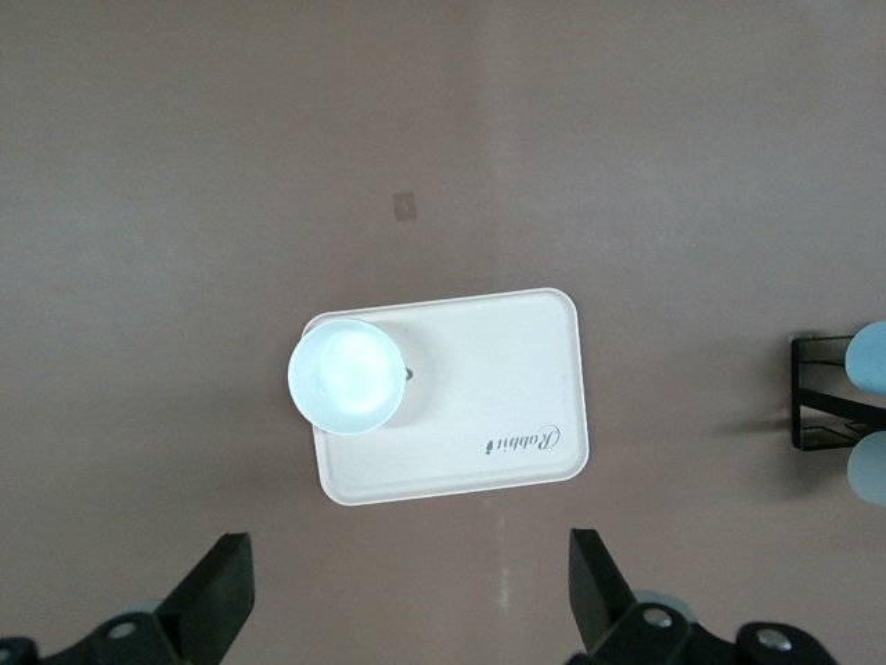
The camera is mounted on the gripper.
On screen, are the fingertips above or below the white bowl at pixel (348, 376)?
Below.

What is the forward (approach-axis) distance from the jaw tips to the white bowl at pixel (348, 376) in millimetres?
Approx. 419 millimeters.

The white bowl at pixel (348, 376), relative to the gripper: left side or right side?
Left.

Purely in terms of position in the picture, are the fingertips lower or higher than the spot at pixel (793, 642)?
Higher.

